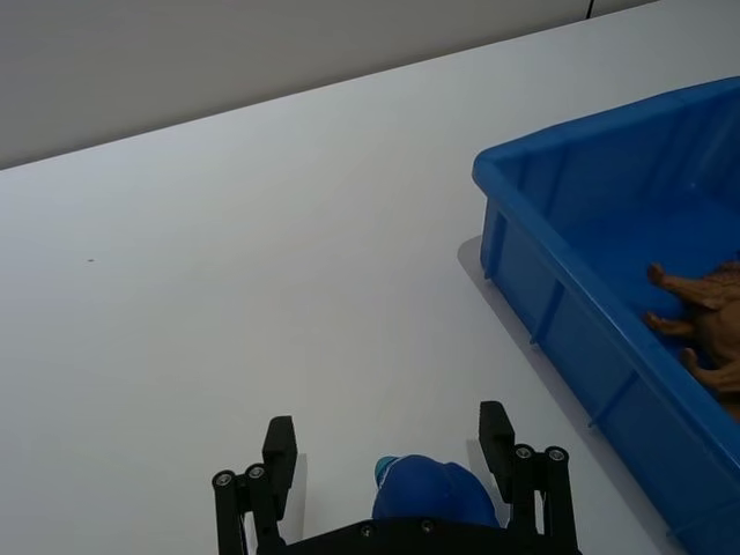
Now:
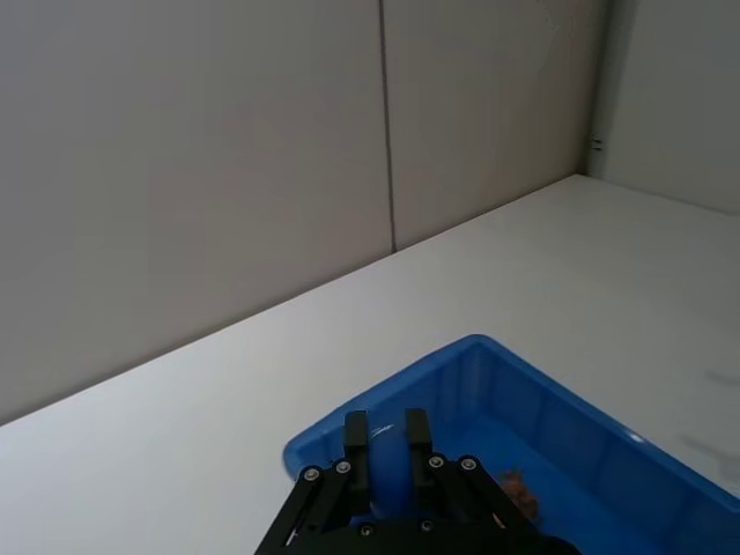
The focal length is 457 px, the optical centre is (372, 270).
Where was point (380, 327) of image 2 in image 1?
[565, 94]
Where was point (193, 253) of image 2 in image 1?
out of view
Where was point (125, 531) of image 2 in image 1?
[270, 238]
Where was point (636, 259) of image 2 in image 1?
out of view
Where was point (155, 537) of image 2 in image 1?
[301, 249]
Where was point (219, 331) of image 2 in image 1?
[367, 74]
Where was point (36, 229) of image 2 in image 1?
out of view
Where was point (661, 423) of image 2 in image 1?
out of view
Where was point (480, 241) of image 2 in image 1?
[711, 14]
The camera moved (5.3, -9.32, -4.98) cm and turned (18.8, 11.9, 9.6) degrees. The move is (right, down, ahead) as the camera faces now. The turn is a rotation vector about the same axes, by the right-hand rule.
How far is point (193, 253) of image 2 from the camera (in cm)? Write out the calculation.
Match in image 1: out of view, so can't triangulate
Depth: about 45.5 cm
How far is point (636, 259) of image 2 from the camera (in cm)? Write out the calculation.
Match in image 1: out of view, so can't triangulate
Depth: about 57.7 cm
